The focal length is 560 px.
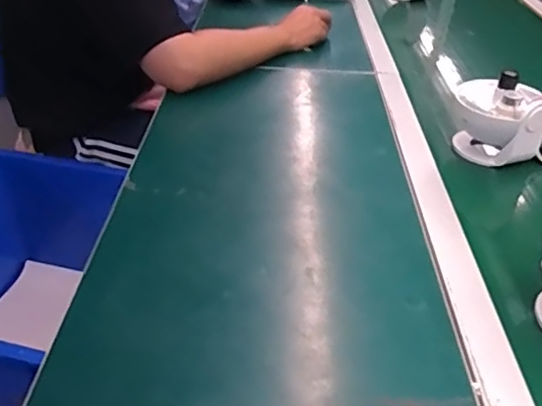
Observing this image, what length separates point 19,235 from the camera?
107.5cm

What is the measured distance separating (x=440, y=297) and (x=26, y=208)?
0.812 metres

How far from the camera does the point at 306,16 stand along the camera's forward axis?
102.6 centimetres

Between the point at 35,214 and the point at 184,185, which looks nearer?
the point at 184,185

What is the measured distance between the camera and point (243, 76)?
38.12 inches

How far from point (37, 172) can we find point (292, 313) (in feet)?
2.271

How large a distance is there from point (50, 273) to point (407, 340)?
0.874 metres

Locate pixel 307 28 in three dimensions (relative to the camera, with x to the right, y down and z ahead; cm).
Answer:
(6.6, -32.5, 103.2)

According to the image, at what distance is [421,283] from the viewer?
55.3 centimetres

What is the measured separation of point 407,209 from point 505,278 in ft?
0.948

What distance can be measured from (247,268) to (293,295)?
0.054 meters

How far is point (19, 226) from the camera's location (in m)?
1.061

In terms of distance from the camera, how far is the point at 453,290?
0.547 m

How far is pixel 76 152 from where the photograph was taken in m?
1.098

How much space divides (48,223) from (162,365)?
74.2 cm

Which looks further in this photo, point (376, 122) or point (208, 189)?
point (376, 122)

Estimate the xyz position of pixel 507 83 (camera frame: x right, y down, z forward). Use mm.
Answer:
(300, -153, 717)

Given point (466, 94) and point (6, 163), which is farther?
point (6, 163)

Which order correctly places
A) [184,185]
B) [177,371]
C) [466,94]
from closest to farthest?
1. [177,371]
2. [184,185]
3. [466,94]

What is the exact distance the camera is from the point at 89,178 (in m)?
1.080

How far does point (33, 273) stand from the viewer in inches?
44.68

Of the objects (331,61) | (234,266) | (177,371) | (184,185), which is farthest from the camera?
(331,61)

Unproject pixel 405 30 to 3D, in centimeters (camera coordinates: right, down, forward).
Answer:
(34.3, -44.3, 143.1)
